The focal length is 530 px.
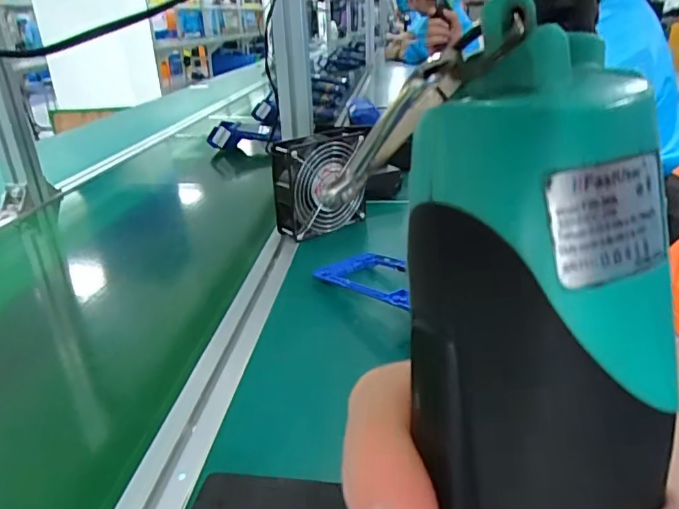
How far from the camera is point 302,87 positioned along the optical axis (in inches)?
29.14

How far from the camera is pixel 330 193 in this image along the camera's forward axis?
2.116ft

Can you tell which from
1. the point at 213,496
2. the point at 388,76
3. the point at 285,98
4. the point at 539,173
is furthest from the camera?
the point at 388,76

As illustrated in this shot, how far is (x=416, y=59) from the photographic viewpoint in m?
2.094

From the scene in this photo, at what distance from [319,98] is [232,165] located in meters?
0.497

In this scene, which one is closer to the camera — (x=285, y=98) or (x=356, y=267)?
(x=356, y=267)

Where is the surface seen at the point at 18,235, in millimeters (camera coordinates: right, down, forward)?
(-490, -30, 806)

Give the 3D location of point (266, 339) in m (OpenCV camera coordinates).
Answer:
(-0.069, 0.081, 0.500)

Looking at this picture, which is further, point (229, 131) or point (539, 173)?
point (229, 131)

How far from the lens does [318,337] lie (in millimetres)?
516

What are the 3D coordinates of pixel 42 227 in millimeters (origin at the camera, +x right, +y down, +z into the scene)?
(-457, -42, 811)

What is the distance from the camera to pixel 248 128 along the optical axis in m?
1.084

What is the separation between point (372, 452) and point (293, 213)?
54.8 cm

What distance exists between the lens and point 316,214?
64.5 cm

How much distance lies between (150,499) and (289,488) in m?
0.090

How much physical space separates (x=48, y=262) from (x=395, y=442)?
89.5 cm

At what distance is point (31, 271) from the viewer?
0.841 meters

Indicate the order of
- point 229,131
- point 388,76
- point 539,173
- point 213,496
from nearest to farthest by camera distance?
point 539,173 → point 213,496 → point 229,131 → point 388,76

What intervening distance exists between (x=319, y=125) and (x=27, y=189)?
2.183ft

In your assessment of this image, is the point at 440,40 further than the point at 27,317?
Yes

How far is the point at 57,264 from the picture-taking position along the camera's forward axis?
861 millimetres

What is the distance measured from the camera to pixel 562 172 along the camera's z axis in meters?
0.073

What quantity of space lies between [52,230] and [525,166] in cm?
89.8
